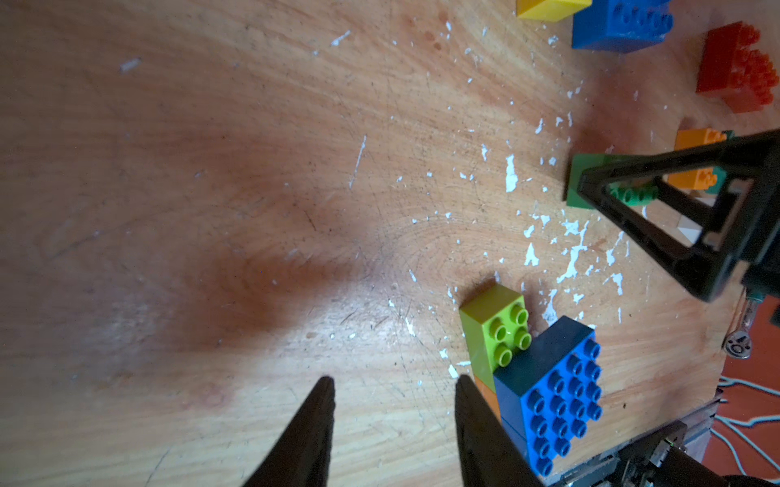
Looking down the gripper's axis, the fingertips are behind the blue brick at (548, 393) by 3.5 centimeters.
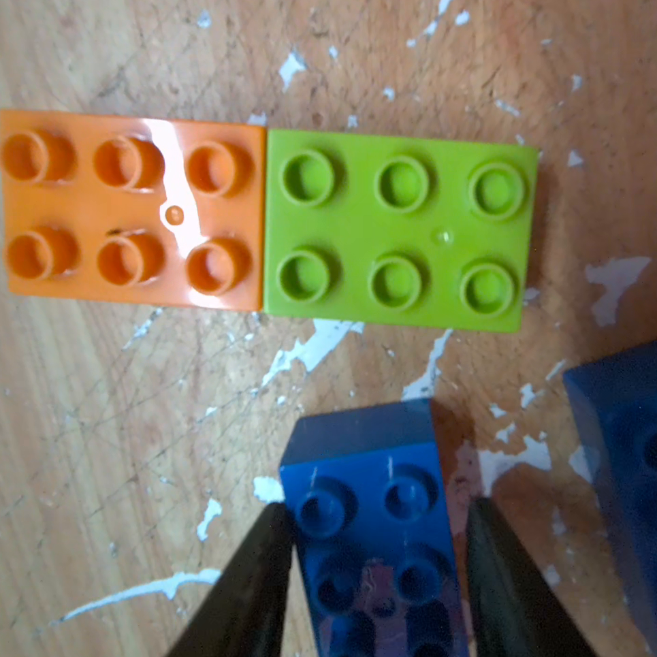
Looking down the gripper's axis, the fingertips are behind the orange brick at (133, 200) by 1.9 centimeters.
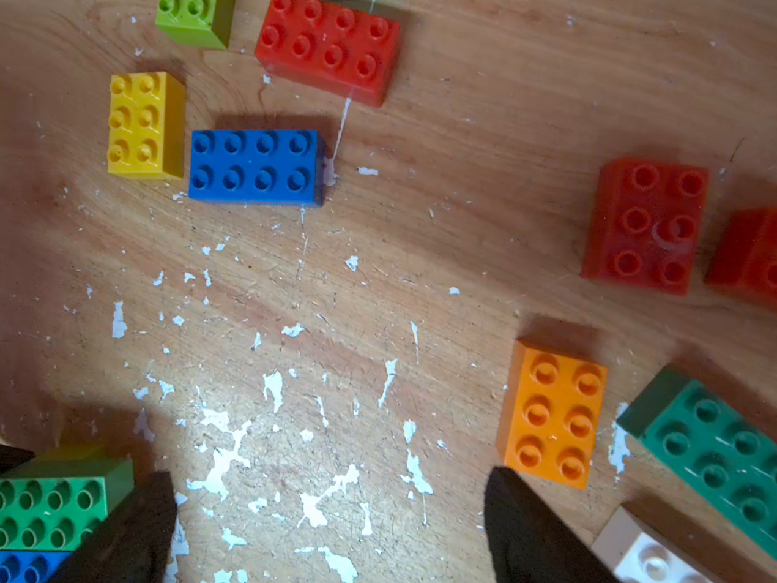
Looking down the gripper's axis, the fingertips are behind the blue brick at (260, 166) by 13.2 centimeters.
